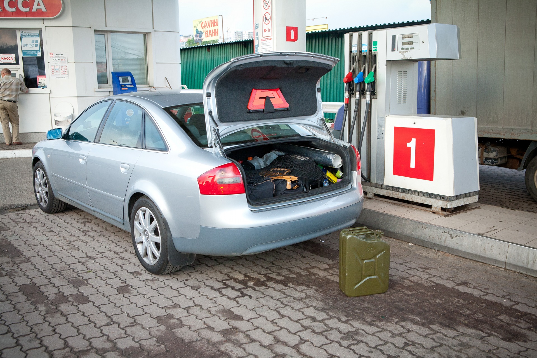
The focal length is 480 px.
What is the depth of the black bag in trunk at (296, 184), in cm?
445.3
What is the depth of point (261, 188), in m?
4.301
